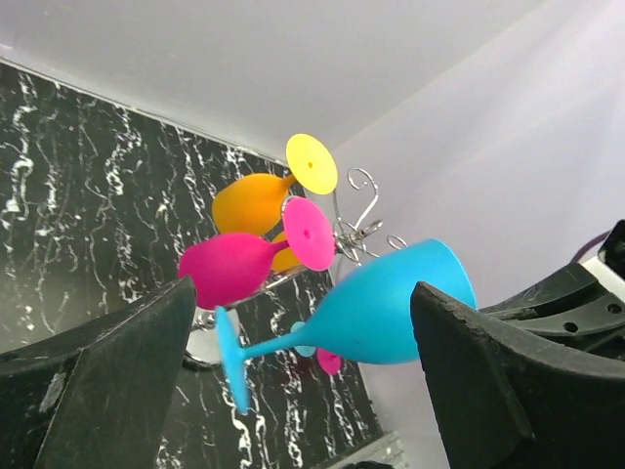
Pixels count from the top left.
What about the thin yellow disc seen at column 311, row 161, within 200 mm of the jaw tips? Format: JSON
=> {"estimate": false}
